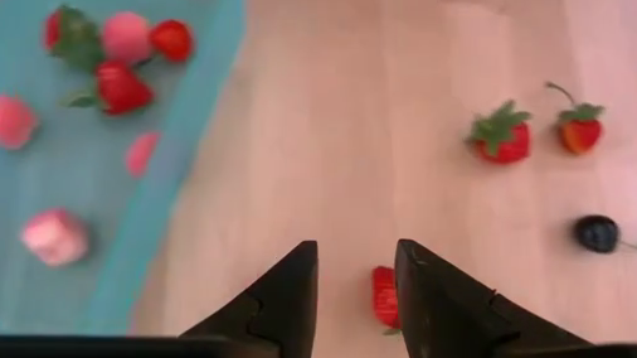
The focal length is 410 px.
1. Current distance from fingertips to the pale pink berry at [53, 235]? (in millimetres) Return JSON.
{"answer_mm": 193}
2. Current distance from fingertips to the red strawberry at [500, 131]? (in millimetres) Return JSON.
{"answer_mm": 184}
